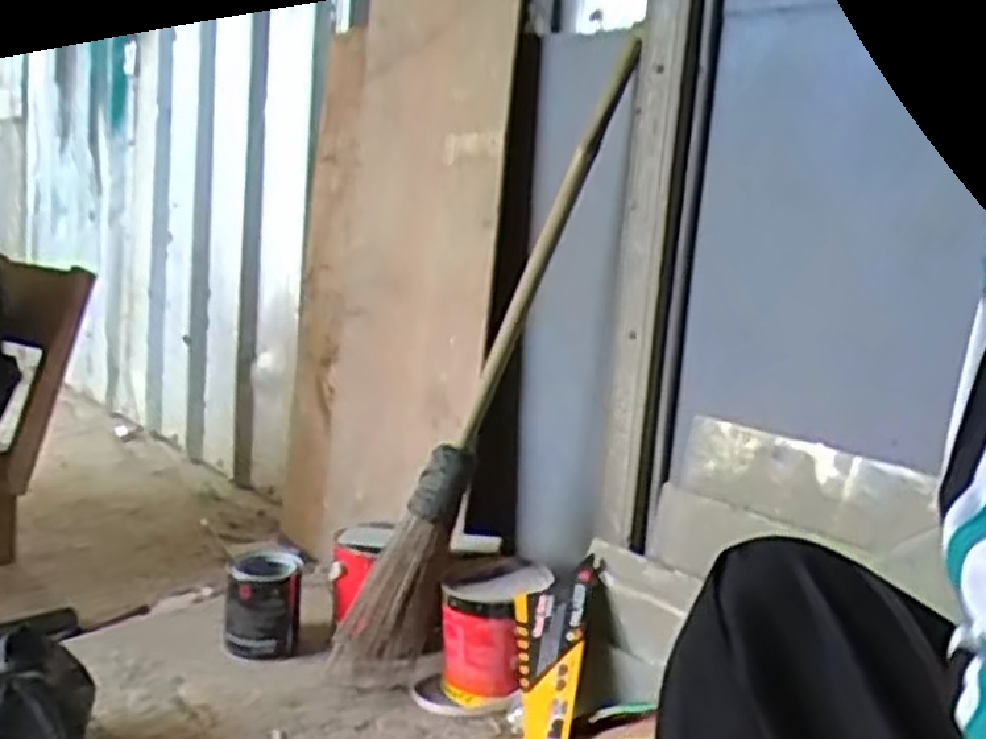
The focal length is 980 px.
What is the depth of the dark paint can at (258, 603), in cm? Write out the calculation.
Endpoints: (268, 548), (260, 660)
Actual size: about 16.6 cm
Size in pixels = sqrt((268 - 260)^2 + (660 - 548)^2) = 112 px
Depth = focal length * actual size / size in pixels = 980 * 16.6 / 112 = 145.3 cm
